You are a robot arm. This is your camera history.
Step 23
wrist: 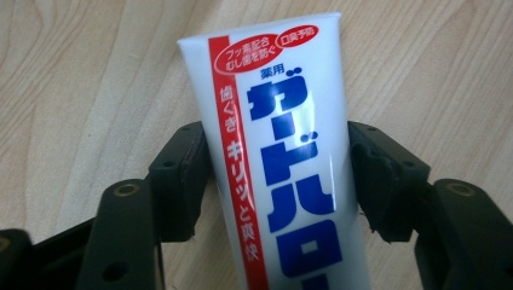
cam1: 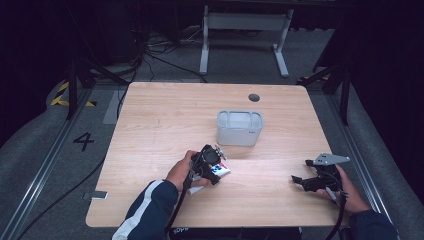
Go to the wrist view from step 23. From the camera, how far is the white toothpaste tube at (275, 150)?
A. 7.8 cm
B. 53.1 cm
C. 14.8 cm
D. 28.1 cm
A
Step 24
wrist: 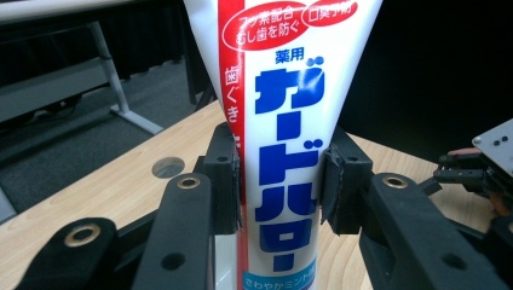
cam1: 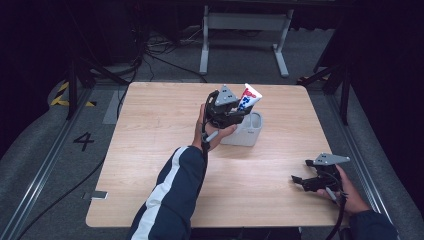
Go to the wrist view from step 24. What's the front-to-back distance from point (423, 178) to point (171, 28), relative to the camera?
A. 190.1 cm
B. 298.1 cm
A
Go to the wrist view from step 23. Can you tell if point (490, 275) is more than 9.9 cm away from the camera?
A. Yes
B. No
B
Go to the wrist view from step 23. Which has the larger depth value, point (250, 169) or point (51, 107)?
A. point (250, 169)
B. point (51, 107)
B
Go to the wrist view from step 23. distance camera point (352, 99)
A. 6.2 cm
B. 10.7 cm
B
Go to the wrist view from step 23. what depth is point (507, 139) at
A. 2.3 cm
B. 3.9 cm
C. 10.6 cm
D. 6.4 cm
C
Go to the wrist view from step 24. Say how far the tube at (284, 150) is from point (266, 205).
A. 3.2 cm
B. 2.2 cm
B
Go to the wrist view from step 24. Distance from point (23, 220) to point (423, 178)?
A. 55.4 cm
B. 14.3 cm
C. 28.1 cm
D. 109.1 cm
A
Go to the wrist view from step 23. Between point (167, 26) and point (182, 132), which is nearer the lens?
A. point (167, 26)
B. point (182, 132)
B
